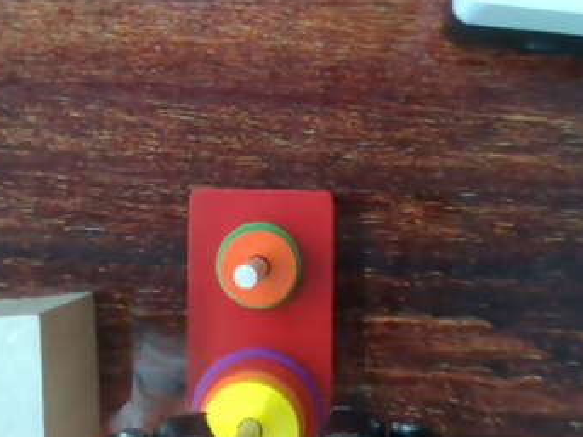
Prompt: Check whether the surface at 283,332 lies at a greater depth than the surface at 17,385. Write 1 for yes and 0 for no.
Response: 1

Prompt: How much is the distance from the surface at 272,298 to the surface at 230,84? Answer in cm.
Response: 9.4 cm

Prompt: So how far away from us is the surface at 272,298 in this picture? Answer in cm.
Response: 29.5 cm

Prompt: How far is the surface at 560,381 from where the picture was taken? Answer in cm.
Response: 31.8 cm

